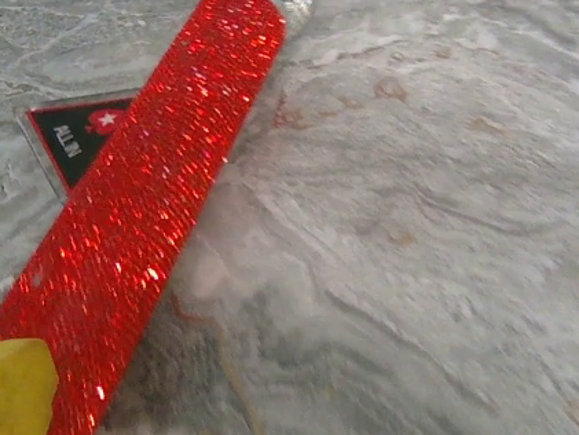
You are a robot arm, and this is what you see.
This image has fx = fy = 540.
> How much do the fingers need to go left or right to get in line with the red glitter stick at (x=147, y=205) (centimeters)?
Left: 5.1 centimeters
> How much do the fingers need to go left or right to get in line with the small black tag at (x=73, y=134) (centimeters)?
Left: 10.1 centimeters
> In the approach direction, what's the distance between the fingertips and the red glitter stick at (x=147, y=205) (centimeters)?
6.9 centimeters
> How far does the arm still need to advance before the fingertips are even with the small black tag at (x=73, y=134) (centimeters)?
13.3 centimeters
